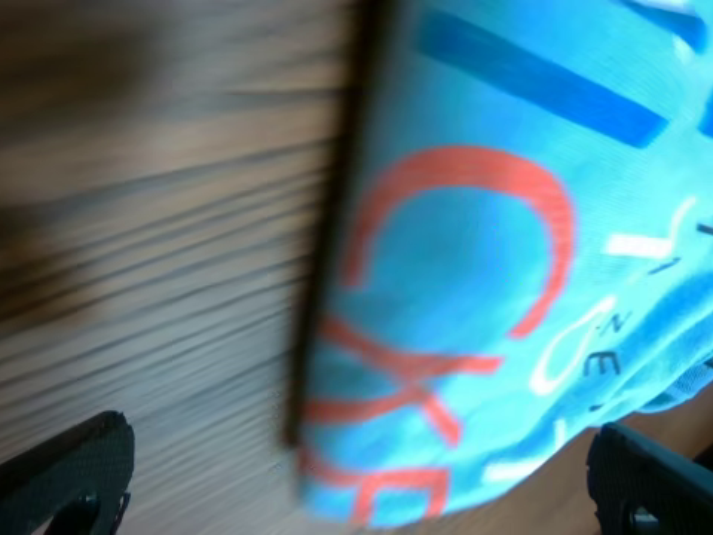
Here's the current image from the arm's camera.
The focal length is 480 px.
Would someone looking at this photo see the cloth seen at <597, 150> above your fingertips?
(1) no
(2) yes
(2)
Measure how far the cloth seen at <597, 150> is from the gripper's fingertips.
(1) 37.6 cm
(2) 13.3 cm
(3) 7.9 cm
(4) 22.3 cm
(3)
